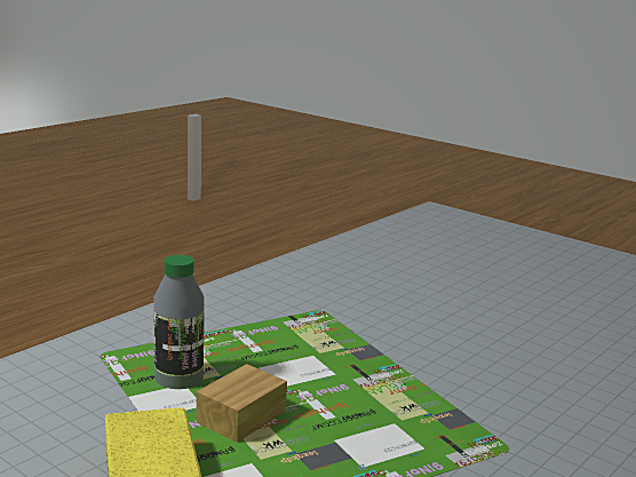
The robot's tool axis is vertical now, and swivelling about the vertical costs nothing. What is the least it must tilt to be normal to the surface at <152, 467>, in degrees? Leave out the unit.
0
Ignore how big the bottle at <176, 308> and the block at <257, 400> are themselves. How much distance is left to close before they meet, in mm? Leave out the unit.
49
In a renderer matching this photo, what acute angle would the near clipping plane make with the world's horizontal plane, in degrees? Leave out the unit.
70
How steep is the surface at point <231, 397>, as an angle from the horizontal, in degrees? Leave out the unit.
0
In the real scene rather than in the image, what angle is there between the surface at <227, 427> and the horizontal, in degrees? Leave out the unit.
90
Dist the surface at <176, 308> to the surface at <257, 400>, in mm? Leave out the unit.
125
